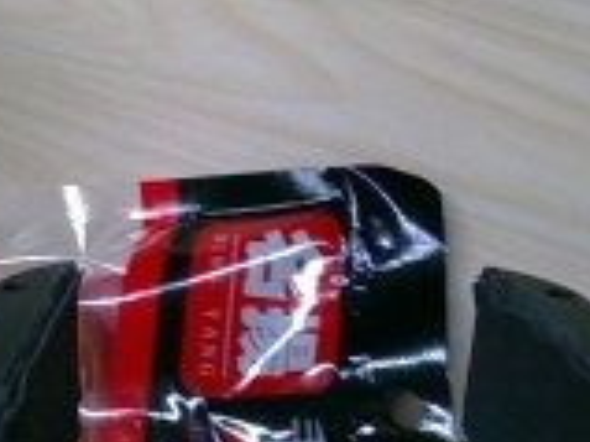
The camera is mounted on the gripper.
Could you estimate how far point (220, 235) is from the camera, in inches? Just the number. 7.0
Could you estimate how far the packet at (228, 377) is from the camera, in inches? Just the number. 6.3
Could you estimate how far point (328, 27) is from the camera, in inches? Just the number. 8.8
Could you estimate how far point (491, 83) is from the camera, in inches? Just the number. 7.9
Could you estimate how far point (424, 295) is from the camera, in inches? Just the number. 6.6
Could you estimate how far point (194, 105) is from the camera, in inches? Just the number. 8.6
